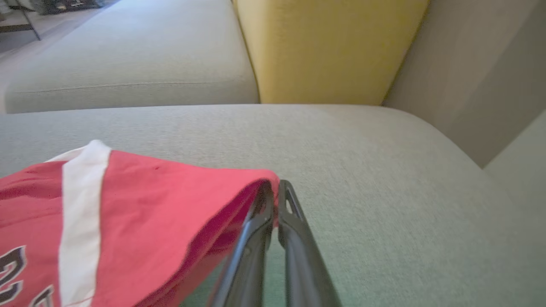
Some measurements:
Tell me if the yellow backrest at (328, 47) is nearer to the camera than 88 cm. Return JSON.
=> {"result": true}
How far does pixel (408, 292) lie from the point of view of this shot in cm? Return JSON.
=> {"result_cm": 15.9}
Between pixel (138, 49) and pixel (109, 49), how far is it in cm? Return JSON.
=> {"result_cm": 6.6}
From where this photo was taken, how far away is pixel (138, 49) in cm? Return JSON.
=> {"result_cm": 48.9}
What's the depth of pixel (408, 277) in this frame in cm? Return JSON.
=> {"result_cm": 16.6}
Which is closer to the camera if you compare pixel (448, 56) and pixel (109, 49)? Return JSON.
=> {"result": "pixel (448, 56)"}
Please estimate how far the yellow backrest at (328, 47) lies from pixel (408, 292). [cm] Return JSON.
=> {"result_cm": 41.2}
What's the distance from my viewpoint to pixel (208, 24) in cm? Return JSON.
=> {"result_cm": 68.4}
